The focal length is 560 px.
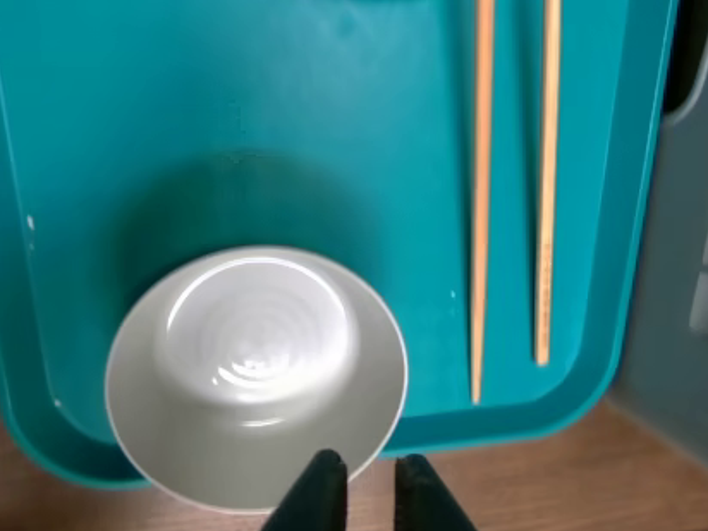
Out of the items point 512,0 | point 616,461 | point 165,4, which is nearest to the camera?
point 165,4

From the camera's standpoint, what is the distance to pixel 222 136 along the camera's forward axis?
24.1 centimetres

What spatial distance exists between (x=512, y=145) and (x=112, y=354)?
198mm

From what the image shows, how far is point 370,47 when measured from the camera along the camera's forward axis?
24.2 centimetres

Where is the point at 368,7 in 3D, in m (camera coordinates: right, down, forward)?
(0.006, -0.109, 0.238)

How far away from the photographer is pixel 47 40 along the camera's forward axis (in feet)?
0.723

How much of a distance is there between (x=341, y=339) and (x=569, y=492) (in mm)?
192

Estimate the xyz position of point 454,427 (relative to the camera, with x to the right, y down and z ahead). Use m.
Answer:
(0.054, 0.087, 0.297)

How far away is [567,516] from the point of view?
1.133ft

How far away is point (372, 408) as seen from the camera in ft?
0.818

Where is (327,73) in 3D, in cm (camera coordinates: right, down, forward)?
(-1.1, -8.2, 24.2)

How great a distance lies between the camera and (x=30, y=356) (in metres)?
0.247

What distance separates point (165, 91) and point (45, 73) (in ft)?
0.147

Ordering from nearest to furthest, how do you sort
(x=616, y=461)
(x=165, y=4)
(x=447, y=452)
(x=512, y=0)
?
(x=165, y=4)
(x=512, y=0)
(x=447, y=452)
(x=616, y=461)

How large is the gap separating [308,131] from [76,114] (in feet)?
0.307

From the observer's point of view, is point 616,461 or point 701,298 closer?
point 701,298

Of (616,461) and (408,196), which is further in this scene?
(616,461)

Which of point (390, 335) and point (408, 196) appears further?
point (408, 196)

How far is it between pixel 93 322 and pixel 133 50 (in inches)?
4.63

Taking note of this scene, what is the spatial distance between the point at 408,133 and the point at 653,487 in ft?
0.936

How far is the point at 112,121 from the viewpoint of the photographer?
9.13 inches

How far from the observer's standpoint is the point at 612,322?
29.3cm

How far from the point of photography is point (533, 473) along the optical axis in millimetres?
331
